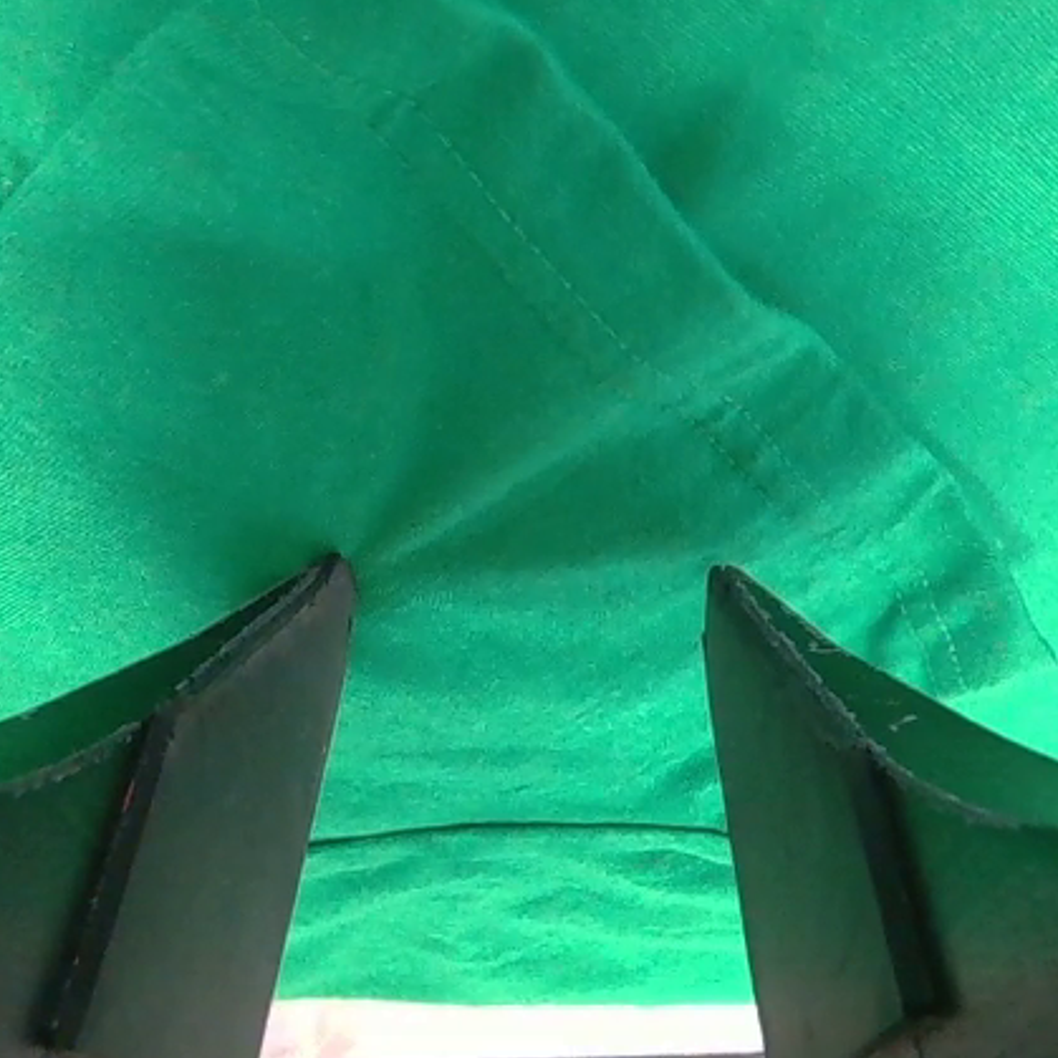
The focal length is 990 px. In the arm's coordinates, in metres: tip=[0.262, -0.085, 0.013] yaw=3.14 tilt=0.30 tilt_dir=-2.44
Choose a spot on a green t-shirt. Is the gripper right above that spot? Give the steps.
Green t-shirt: pixel (539, 233)
Spot straight below the gripper: (516, 567)
Offset right in the picture ≈ 0.005 m
Offset up in the picture ≈ 0.055 m
Picture right, in the arm's axes = (cos(yaw), sin(yaw)) = (cos(3.14), sin(3.14)) = (-1.000, 0.002)
Picture up, in the arm's axes = (-sin(yaw), cos(yaw)) = (-0.002, -1.000)
Move = offset right · picture right + offset up · picture up = 0.005 · (-1.000, 0.002) + 0.055 · (-0.002, -1.000) = (-0.005, -0.055) m
New position = tip + move = (0.262, -0.085) + (-0.005, -0.055) = (0.257, -0.140) m
Length of the move = √((-0.005)² + (-0.055)²) = 0.055 m
Lined up (within 0.02 m)? 0.055 ≥ 0.02, so no
